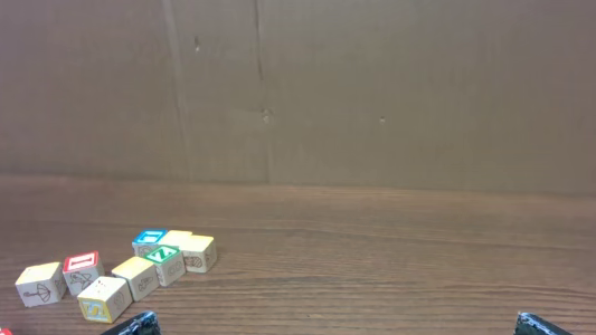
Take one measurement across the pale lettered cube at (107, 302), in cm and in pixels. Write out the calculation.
True span ≈ 4.1 cm
Opposite edges: (91, 283), (119, 315)
Apparent span = √((119 - 91)² + (315 - 283)²) = 43 px
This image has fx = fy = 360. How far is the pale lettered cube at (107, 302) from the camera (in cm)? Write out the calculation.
Distance from the camera = focal length · true span / apparent span = 360 · 4.1 / 43 = 34.3 cm
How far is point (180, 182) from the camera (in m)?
0.653
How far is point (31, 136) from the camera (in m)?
0.662
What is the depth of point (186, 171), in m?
0.654
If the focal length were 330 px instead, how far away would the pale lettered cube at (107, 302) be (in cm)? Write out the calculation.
Distance from the camera = focal length · true span / apparent span = 330 · 4.1 / 43 = 31.5 cm
